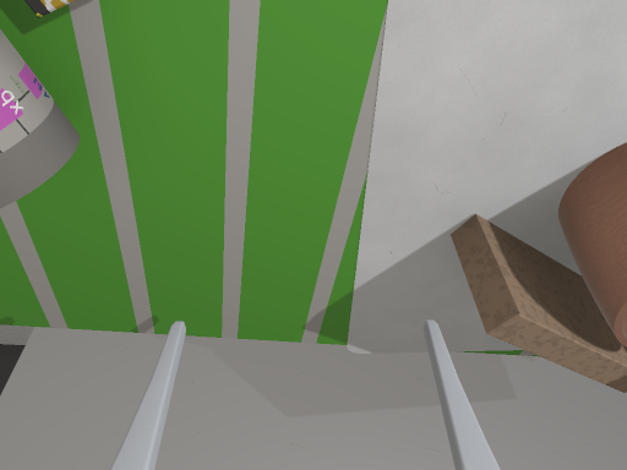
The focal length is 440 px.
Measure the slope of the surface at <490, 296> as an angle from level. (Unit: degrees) 90 degrees.
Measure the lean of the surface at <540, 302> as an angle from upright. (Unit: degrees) 0 degrees.
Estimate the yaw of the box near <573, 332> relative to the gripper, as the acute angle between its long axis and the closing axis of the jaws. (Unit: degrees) 33 degrees.
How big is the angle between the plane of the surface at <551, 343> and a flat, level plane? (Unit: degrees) 0 degrees.
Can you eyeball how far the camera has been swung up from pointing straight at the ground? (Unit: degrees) 44 degrees.
